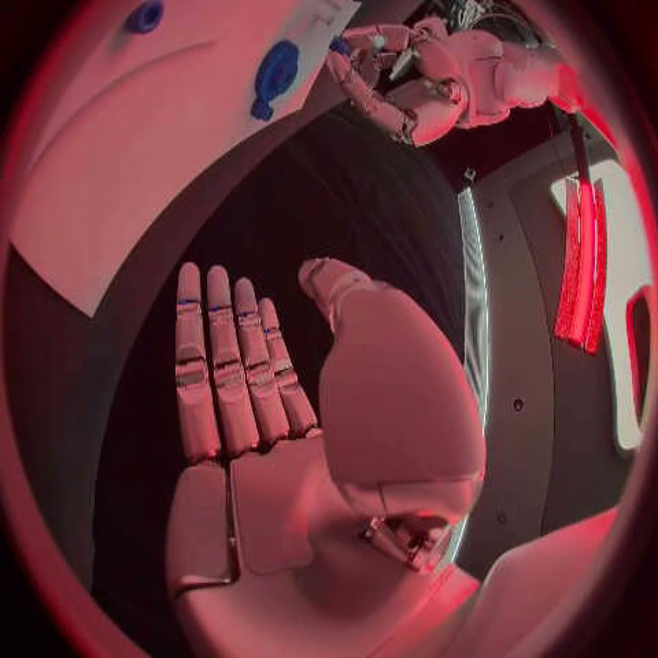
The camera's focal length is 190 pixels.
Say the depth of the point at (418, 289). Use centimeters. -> The camera is 112 cm from the point at (418, 289).
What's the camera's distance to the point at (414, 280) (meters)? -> Looks like 1.10 m.
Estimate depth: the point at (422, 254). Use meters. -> Looks like 1.20 m.
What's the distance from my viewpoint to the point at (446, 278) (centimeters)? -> The camera is 140 cm from the point at (446, 278).
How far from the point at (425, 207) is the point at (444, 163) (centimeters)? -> The distance is about 134 cm.
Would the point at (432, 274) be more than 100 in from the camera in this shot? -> no
